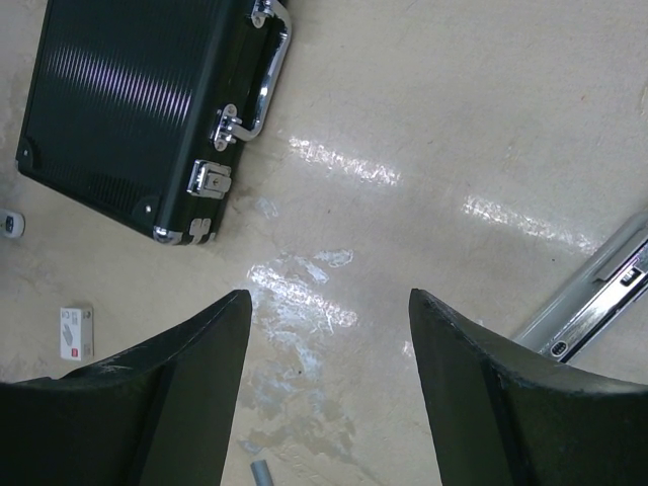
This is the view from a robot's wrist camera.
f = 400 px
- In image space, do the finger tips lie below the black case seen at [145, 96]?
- Yes.
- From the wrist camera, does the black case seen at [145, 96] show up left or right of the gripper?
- Left.
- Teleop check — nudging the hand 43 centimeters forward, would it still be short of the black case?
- No.
